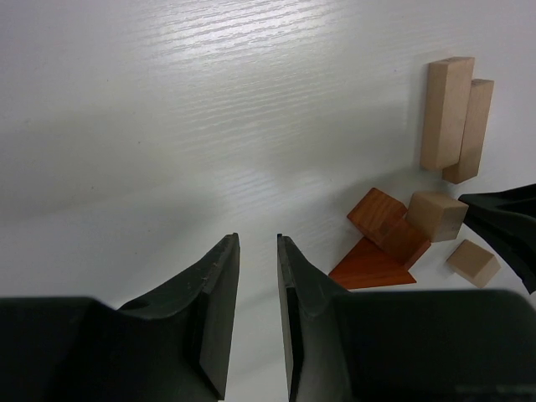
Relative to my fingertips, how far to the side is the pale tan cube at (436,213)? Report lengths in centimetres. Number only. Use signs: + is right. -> 13.1
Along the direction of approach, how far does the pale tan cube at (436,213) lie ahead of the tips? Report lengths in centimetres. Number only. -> 6.6
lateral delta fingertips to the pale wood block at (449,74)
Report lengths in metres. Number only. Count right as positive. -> 0.122
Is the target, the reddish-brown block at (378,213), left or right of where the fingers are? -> right
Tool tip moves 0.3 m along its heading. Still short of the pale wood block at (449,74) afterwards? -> no
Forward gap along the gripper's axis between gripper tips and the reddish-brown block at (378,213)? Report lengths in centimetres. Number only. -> 5.5
